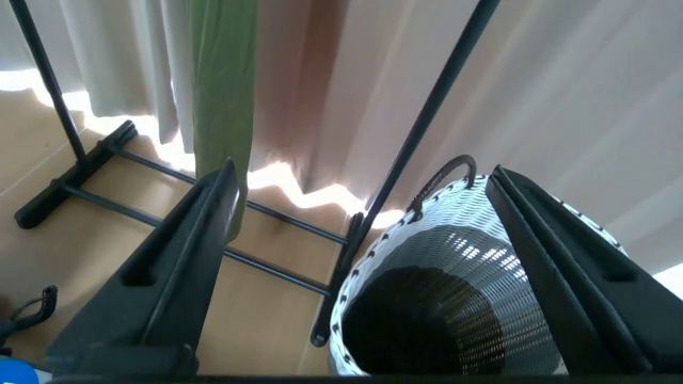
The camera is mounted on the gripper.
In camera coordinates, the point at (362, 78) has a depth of 78 centimetres.
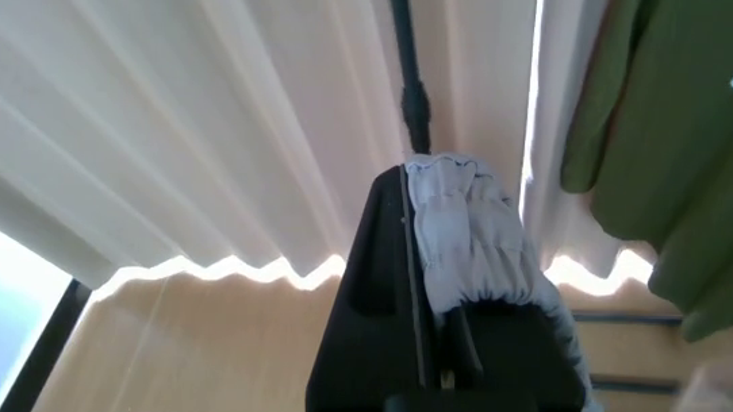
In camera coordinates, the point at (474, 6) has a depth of 61 centimetres.
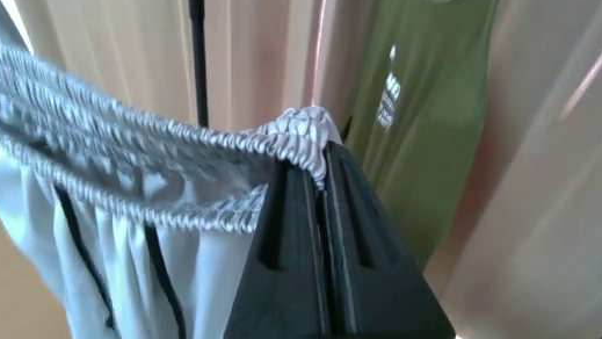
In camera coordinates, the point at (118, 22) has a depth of 93 centimetres.
